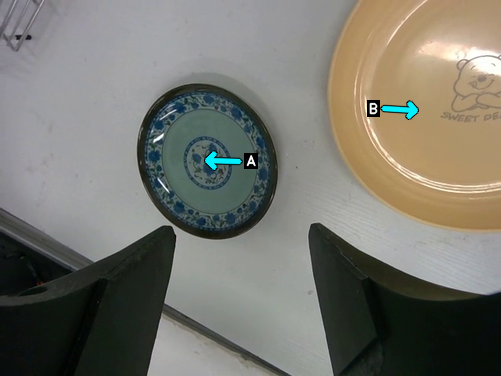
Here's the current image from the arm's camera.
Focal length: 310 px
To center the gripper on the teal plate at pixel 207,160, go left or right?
Left!
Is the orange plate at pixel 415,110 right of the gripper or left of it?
Right, I think.
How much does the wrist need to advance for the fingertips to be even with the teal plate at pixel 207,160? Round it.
I'd say 5 inches.
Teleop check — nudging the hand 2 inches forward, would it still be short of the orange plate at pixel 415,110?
Yes
